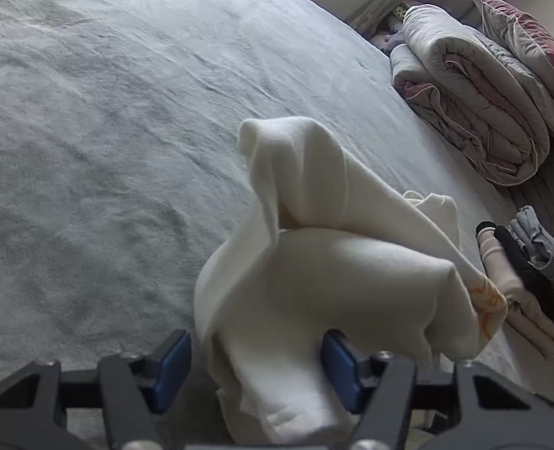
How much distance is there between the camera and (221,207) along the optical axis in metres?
0.252

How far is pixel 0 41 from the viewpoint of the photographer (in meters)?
0.215

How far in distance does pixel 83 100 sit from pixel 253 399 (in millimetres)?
222

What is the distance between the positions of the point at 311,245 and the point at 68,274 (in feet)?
0.353

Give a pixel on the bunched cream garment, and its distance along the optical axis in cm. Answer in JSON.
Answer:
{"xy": [312, 264], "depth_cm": 14.2}

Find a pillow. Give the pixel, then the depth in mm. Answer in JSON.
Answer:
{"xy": [542, 77], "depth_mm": 843}

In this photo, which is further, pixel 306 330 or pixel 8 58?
pixel 8 58

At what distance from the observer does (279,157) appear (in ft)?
0.465

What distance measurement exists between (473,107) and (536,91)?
0.202 metres

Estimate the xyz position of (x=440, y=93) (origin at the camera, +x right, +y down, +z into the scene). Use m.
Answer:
(0.434, -0.350, 0.926)

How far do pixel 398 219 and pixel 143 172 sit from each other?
0.496 ft

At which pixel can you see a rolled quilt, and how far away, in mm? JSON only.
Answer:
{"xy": [468, 108], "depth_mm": 929}

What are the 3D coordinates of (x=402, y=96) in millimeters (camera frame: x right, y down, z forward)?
(330, -338, 948)

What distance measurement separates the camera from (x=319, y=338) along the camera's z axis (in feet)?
0.447

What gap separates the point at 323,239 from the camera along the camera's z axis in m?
0.147

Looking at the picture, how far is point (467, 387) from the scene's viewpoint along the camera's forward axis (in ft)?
0.251

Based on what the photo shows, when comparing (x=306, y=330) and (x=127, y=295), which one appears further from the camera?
(x=127, y=295)

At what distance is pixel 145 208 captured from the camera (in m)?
0.210

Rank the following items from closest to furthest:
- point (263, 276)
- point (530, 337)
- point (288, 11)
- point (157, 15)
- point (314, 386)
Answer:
1. point (314, 386)
2. point (263, 276)
3. point (157, 15)
4. point (530, 337)
5. point (288, 11)

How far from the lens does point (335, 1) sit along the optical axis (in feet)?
6.836
